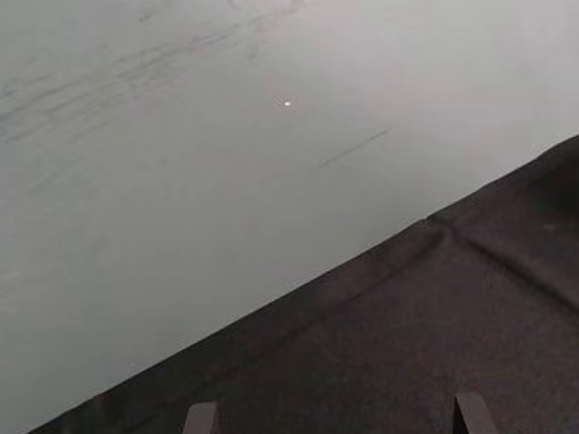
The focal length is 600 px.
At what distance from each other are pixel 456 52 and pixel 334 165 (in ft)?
0.70

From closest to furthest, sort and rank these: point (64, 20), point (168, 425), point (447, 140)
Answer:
point (168, 425) < point (64, 20) < point (447, 140)

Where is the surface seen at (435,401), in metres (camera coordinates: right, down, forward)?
(0.073, 0.092, 0.302)

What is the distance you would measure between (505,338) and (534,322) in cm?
1.8

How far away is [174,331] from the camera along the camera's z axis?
760mm

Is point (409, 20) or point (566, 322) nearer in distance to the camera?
point (566, 322)

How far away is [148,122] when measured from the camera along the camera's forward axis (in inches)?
25.99

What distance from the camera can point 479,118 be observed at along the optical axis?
791 millimetres

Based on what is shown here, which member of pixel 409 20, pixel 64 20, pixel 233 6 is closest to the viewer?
pixel 64 20

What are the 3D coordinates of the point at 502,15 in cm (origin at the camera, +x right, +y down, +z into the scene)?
(27.4, -25.9, 74.9)

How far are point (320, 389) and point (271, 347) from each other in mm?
59

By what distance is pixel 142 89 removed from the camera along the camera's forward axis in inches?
25.44

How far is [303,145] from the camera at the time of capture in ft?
2.38

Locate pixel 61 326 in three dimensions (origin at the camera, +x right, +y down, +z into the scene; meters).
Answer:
(-0.263, 0.126, 0.711)

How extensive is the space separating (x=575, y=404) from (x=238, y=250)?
518 millimetres

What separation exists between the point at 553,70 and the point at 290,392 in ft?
2.15

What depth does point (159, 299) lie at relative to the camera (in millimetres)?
737

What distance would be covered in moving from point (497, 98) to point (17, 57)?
1.914 ft

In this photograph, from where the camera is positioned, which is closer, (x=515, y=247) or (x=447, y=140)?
(x=515, y=247)

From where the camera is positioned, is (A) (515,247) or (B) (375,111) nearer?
(A) (515,247)

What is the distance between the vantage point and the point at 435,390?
1.009ft

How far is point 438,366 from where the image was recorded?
0.32 metres

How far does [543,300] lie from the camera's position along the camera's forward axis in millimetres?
329
